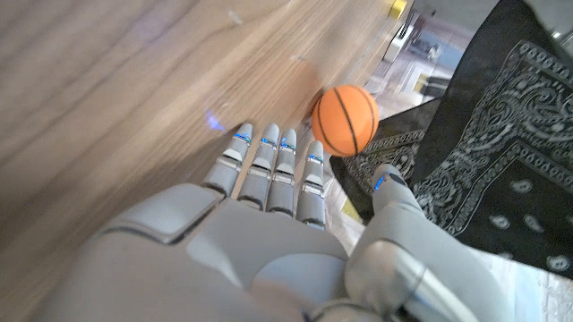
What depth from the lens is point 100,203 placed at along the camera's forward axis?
10.4 cm

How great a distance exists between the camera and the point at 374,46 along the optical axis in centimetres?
56.2

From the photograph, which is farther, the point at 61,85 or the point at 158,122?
the point at 158,122

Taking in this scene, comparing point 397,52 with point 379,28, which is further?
point 397,52

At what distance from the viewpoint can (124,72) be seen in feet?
0.275

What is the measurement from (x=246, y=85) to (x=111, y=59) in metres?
0.090

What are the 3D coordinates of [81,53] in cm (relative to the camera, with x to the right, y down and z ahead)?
(-7.4, -3.7, 7.0)

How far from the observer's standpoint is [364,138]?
307mm

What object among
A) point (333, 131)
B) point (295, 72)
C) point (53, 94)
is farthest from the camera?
point (333, 131)

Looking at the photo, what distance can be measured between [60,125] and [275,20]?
13.7 cm

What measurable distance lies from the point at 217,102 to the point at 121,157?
0.064 meters

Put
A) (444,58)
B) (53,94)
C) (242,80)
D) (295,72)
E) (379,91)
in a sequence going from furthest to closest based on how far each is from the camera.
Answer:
(444,58)
(379,91)
(295,72)
(242,80)
(53,94)

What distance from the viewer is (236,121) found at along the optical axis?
171 millimetres

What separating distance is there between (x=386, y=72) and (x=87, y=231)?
1.007 meters

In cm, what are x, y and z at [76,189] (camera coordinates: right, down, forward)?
(-9.7, 0.9, 9.1)

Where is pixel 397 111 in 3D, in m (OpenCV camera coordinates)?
(0.395, -0.194, 0.736)

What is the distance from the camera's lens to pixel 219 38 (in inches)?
4.54

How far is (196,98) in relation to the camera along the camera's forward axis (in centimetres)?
12.3

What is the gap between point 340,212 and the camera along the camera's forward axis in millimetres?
626

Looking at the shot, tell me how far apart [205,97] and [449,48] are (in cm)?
121.6

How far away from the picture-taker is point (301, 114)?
1.017ft

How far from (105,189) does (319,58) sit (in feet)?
0.825

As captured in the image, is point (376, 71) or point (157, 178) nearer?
point (157, 178)
